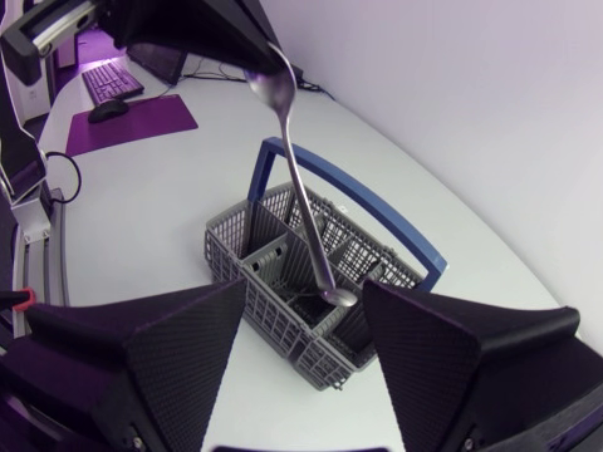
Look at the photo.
(1) How much distance separates the camera from the basket near (295, 269)?
Solution: 0.344m
(2) Can you estimate how far the basket near (295, 269) is from the spot at (339, 128)?
Solution: 0.596m
(3) So how far away from us is the spot at (434, 235) in this picture?
Solution: 0.562m
(4) At what distance from the camera does the spot at (315, 300) appear?
Solution: 0.343m
(5) Depth to the spot at (309, 330), please.
Solution: 0.244m
